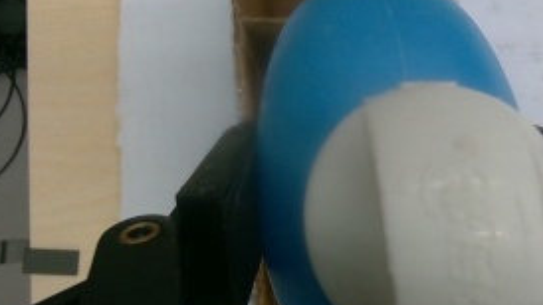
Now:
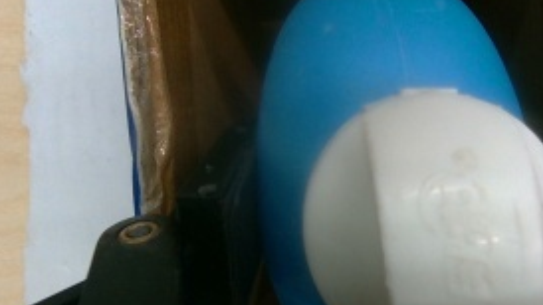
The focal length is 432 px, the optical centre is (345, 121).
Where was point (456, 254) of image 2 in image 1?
moved
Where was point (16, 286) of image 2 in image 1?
hidden
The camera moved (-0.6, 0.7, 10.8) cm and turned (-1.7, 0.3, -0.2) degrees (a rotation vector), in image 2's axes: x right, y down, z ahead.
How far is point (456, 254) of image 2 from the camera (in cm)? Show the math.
In image 1: it moved, so can't triangulate
Depth ≈ 5.2 cm
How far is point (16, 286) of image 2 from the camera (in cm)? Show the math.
In image 1: hidden, so can't triangulate
Depth ≈ 25.4 cm
